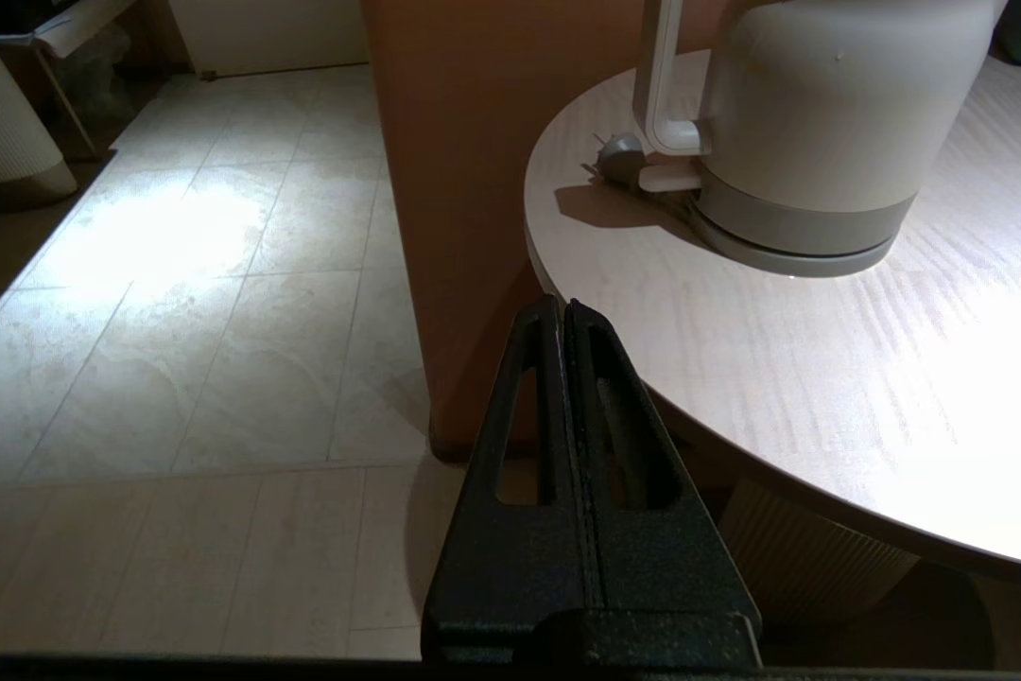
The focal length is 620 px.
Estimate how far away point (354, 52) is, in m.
2.713
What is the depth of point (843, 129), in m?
0.330
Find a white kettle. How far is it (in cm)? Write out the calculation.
Position in the image: (842, 74)
Edges: (647, 138), (944, 138)
Span in pixels = 944 - 647 = 297 px
True span: about 16.5 cm
Distance = focal length * true span / span in pixels = 620 * 16.5 / 297 = 34.4 cm
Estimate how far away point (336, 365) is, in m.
1.444
